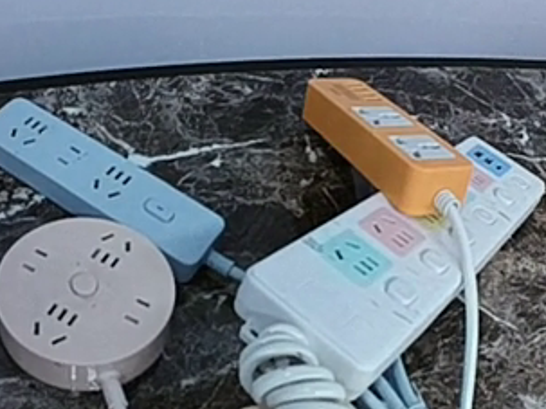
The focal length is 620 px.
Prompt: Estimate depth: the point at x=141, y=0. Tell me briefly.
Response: About 45.8 cm from the camera.

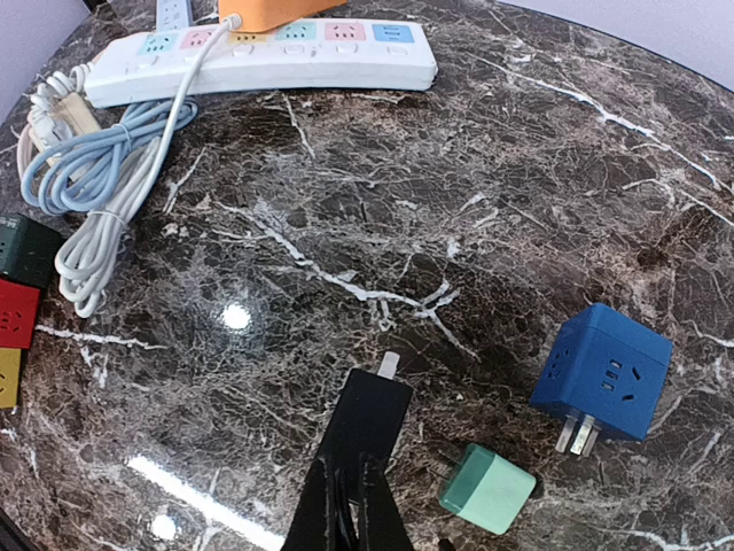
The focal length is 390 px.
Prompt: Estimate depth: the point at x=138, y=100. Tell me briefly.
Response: About 27.7 cm from the camera.

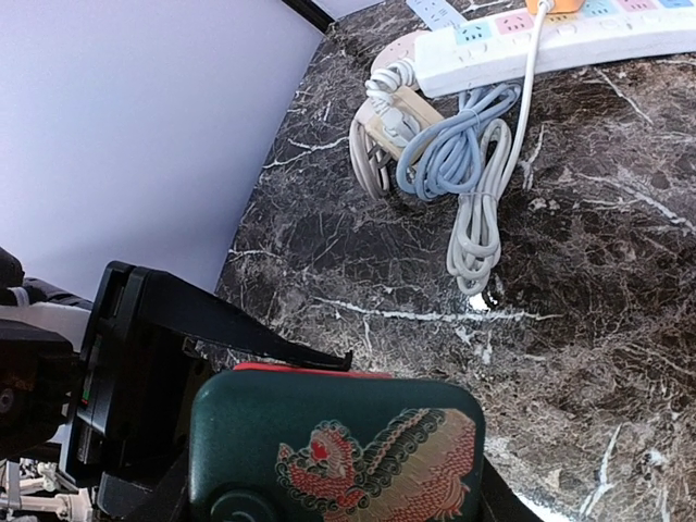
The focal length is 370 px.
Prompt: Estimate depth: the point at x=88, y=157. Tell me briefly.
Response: About 48.6 cm from the camera.

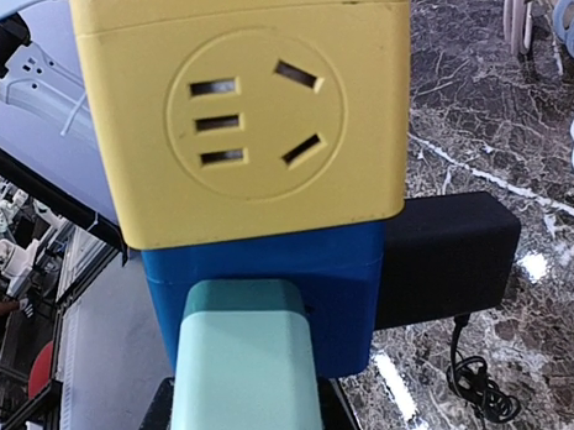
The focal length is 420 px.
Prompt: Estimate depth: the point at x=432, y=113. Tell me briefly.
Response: About 40.9 cm from the camera.

